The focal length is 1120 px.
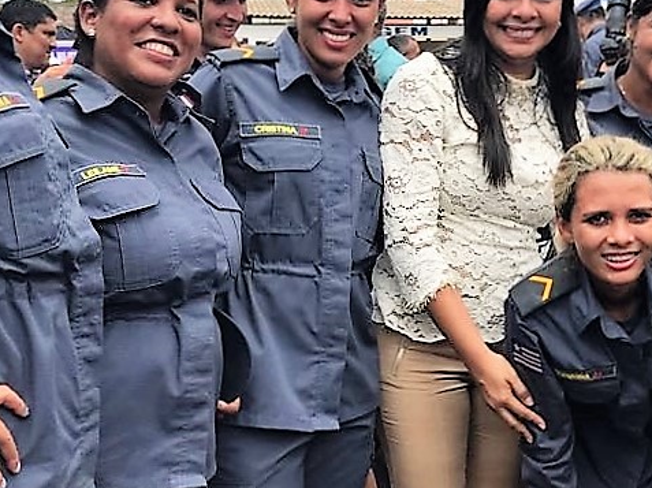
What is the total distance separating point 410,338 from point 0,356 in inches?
46.3

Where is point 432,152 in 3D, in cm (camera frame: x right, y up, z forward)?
(25, 21, 260)

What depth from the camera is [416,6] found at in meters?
38.1

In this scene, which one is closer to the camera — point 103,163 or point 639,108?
point 103,163

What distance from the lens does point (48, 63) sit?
5401 millimetres

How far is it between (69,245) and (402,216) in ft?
3.30

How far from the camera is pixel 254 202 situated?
2483mm

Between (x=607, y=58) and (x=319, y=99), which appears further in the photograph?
(x=607, y=58)

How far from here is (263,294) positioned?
2.48 m

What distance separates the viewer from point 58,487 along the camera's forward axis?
1745 millimetres

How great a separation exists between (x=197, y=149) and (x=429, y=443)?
0.90 metres

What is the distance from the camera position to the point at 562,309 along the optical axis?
2511mm

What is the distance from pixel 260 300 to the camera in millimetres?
2483

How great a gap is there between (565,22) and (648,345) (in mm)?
816

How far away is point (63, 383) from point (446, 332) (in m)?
1.05

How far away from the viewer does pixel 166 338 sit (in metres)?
2.10

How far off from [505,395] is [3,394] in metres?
1.25

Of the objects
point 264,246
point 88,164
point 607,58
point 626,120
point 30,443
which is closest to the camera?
point 30,443

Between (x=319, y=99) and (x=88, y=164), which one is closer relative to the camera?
(x=88, y=164)

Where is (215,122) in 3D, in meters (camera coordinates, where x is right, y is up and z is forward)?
(-0.25, 0.27, 2.53)

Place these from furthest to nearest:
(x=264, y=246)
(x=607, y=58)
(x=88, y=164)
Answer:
(x=607, y=58)
(x=264, y=246)
(x=88, y=164)

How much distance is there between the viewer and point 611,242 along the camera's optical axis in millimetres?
2410

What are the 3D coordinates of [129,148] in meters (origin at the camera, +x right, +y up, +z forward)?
(-0.37, 0.18, 2.17)
